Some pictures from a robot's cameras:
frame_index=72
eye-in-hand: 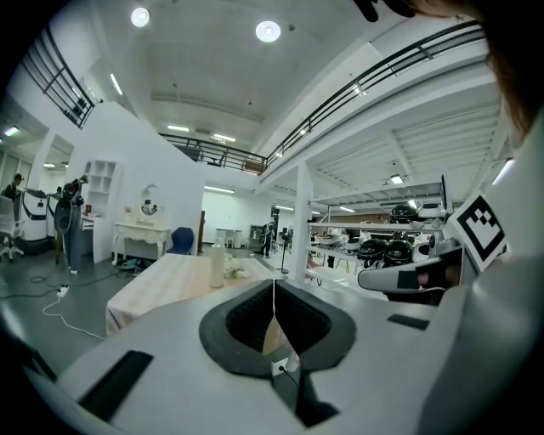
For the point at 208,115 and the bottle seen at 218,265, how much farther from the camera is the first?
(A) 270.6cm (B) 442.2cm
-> B
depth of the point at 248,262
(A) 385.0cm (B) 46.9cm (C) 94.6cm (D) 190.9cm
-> C
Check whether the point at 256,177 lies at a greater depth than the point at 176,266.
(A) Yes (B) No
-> A
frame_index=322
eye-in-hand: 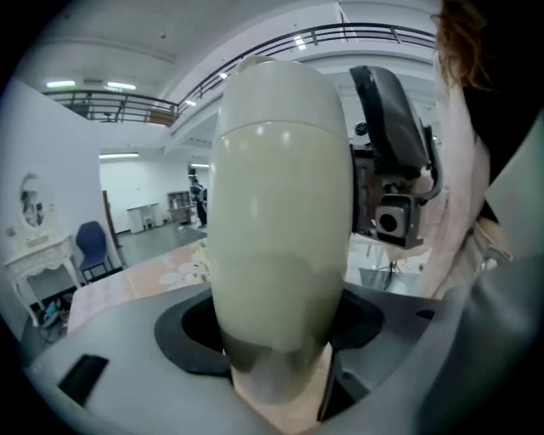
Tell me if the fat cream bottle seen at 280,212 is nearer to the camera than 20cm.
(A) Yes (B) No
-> A
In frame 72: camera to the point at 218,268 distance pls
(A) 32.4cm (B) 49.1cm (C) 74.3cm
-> B
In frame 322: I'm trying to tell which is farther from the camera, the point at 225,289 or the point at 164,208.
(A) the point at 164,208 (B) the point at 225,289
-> A
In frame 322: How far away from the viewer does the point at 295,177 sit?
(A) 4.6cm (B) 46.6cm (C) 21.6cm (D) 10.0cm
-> D
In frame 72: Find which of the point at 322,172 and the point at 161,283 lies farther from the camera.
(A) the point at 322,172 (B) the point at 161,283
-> A
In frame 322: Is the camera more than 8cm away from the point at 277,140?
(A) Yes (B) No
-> A
